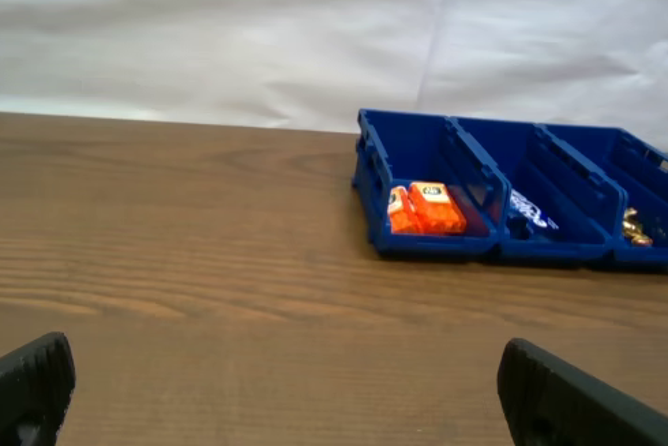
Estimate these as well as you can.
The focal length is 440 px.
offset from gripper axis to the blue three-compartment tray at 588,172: Right by 25.6 centimeters, down by 7.6 centimeters
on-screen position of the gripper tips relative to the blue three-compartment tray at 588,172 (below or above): Below
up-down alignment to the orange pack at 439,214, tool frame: Down by 11.0 centimeters
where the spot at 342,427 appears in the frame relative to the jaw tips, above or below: Below
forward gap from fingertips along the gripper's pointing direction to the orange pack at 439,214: 28.1 centimeters
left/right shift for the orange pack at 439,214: Right by 12.6 centimeters
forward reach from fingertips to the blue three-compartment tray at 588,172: 30.5 centimeters
